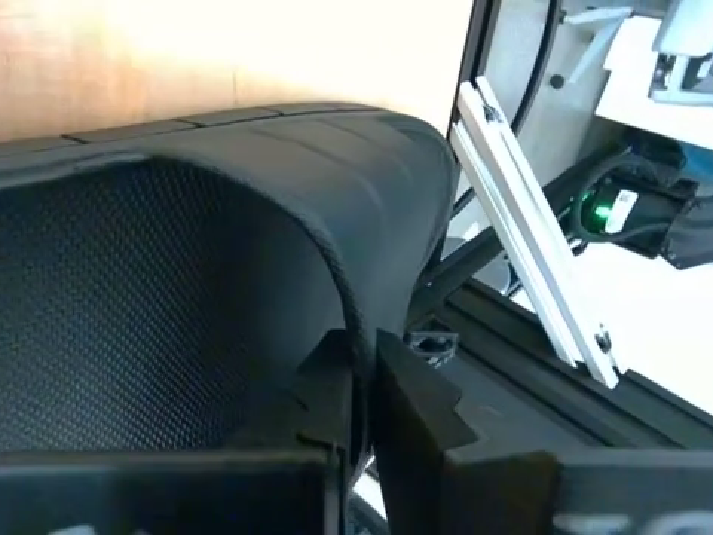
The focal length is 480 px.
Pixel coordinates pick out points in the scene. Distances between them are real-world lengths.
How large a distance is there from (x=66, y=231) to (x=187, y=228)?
2.6cm

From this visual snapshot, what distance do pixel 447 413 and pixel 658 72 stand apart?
2.239 meters

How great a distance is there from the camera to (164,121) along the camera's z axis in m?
0.124

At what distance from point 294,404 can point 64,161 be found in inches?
2.38

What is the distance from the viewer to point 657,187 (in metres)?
0.404

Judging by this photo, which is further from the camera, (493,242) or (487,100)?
(493,242)

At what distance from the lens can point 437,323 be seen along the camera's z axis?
0.272 metres

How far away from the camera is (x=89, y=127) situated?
0.380 ft

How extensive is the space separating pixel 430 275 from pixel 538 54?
0.440 feet

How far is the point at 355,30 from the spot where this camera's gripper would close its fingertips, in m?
0.122

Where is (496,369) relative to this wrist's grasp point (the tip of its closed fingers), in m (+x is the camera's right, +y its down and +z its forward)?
(0.071, 0.033, 0.147)

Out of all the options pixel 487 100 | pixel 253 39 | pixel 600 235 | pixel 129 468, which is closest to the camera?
pixel 129 468

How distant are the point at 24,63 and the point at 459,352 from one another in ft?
0.761

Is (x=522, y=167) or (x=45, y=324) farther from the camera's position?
(x=522, y=167)

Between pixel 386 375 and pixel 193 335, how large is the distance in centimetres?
6.0

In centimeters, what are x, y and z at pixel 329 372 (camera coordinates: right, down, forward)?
(-0.5, 1.8, 8.2)

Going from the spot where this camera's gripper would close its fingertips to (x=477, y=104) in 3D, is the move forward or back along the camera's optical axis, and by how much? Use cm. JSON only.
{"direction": "forward", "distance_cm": 11.7}

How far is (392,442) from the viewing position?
78mm

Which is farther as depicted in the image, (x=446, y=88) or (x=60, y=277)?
(x=446, y=88)

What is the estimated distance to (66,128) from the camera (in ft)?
0.366

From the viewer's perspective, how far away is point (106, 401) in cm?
11.0

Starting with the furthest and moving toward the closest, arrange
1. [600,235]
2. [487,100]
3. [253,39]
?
[600,235]
[487,100]
[253,39]

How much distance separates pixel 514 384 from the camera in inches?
9.94

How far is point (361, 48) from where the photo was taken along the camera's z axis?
17.8 cm

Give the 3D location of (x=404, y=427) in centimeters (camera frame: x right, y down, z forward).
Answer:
(0.7, 2.4, 7.1)

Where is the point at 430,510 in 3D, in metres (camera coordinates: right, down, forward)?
(0.009, 0.031, 0.061)

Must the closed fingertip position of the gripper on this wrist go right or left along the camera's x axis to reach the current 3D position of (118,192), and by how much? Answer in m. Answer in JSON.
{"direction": "left", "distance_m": 0.052}
